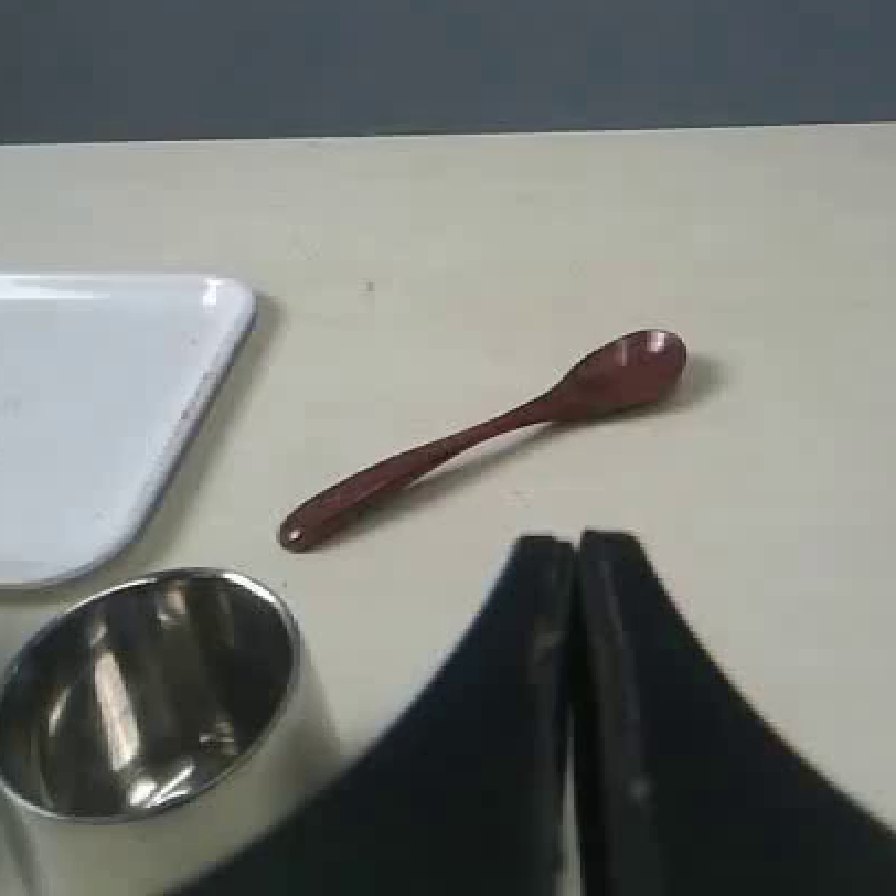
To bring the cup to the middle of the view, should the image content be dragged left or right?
right
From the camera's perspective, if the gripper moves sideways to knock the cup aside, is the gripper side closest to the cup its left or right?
left
